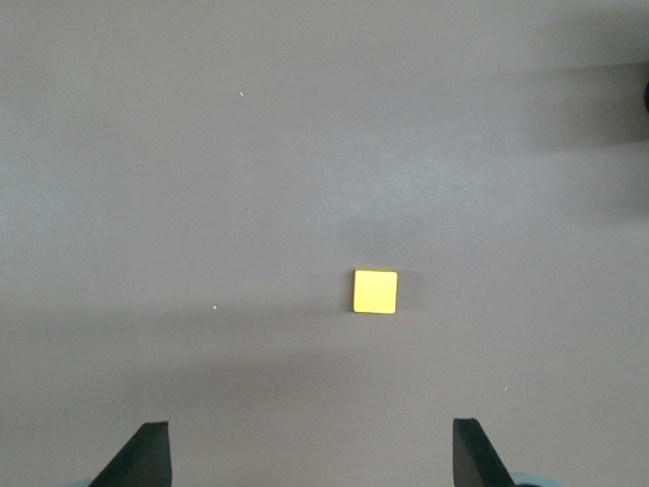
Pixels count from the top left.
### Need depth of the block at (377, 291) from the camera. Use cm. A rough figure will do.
57 cm

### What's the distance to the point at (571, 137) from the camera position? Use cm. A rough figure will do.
59 cm

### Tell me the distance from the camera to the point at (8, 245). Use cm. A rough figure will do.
64 cm

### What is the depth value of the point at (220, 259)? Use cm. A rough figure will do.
62 cm

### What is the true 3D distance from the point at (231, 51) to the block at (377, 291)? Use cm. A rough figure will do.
35 cm

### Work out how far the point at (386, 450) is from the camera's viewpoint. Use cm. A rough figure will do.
61 cm

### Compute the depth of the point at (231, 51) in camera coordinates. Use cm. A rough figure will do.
61 cm

